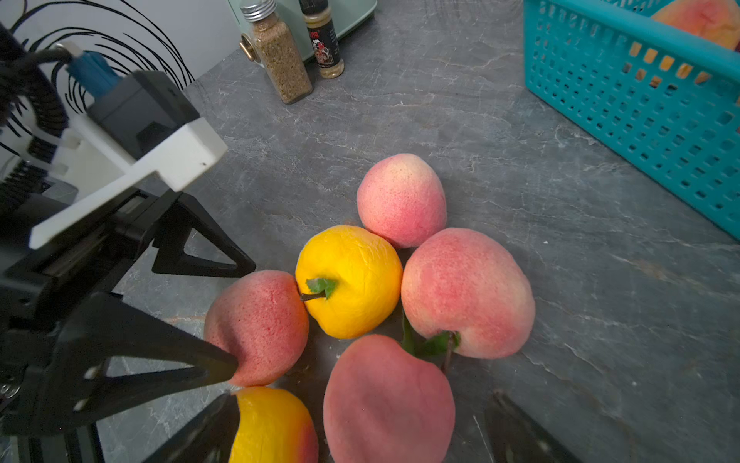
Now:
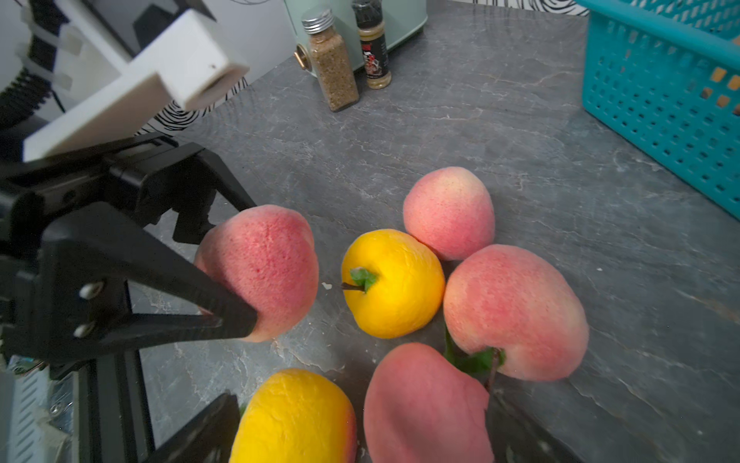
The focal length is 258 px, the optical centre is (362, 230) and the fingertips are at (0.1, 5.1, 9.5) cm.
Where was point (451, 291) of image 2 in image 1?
[407, 279]
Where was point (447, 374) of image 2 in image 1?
[401, 363]
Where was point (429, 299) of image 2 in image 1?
[390, 290]
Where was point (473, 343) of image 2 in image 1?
[429, 328]
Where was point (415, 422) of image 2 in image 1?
[370, 415]
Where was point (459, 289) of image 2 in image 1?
[414, 276]
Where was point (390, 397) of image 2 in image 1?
[346, 394]
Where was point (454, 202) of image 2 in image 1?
[403, 190]
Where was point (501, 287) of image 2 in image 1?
[453, 271]
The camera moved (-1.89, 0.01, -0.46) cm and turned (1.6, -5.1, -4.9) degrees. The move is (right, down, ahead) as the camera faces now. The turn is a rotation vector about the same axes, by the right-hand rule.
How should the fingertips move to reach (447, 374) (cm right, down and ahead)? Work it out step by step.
In image 1: (401, 363)
Lens distortion: small
Corrected for the turn = (401, 363) rotated by (-1.6, 5.1, 4.9) degrees = (413, 378)
Parallax in x = 413 − 447 = -34 px
Pixels from centre = 413 − 362 = 51 px
Depth = (focal length × move right − pixels from centre × move ahead) / parallax = (258 × (-1.89) − 51 × (-0.46)) / (-34) = (-487.62 − (-23.46)) / (-34) = -464.16 / (-34) = 13.7 cm
Right of the camera ≈ 4.5 cm
Down from the camera ≈ 7.2 cm
From the fingertips = (right, down, depth) − fingertips = (4.5, 7.2, 13.7) − (0.1, 5.1, 9.5) = (4.4, 2.1, 4.2) cm
Would closing now pinch that exact spot? no
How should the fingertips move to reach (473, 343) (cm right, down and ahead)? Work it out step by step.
In image 1: (429, 328)
Lens distortion: small
Corrected for the turn = (429, 328) rotated by (-1.6, 5.1, 4.9) degrees = (446, 346)
Parallax in x = 446 − 473 = -27 px
Pixels from centre = 446 − 362 = 84 px
Depth = (focal length × move right − pixels from centre × move ahead) / parallax = (258 × (-1.89) − 84 × (-0.46)) / (-27) = (-487.62 − (-38.64)) / (-27) = -448.98 / (-27) = 16.6 cm
Right of the camera ≈ 7.2 cm
Down from the camera ≈ 6.8 cm
From the fingertips = (right, down, depth) − fingertips = (7.2, 6.8, 16.6) − (0.1, 5.1, 9.5) = (7.1, 1.7, 7.1) cm
Would closing now pinch that exact spot? no
